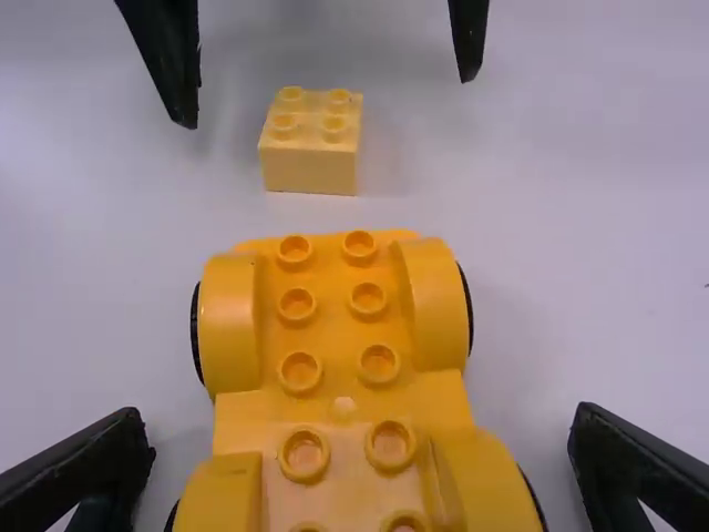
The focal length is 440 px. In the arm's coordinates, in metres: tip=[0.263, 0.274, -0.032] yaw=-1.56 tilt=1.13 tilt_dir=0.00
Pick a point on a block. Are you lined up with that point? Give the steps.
Block: pixel (308, 143)
Where the gripper would land, going straight down: (359, 430)
Error right in the picture ≈ -0.016 m
Error up in the picture ≈ 0.088 m
Picture right, in the arm's axes = (cos(yaw), sin(yaw)) = (cos(-1.56), sin(-1.56)) = (0.011, -1.000)
Picture up, in the arm's axes = (-sin(yaw), cos(yaw)) = (1.000, 0.011)
Move = error right * picture right + error up * picture up = -0.016 * (0.011, -1.000) + 0.088 * (1.000, 0.011) = (0.088, 0.017) m
New position = tip + move = (0.263, 0.274) + (0.088, 0.017) = (0.351, 0.291) m
Distance to move = sqrt(0.088^2 + 0.017^2) = 0.090 m
Lined up (within 0.02 m)? 0.090 >= 0.02, so no
